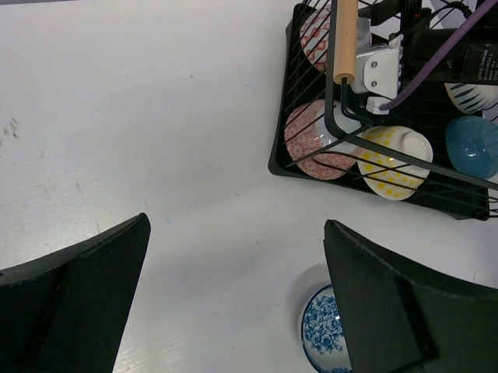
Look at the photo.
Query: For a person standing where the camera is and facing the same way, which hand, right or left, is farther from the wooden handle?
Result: left
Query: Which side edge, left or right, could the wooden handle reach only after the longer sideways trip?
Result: left
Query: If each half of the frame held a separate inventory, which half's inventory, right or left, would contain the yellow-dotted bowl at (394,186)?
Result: right
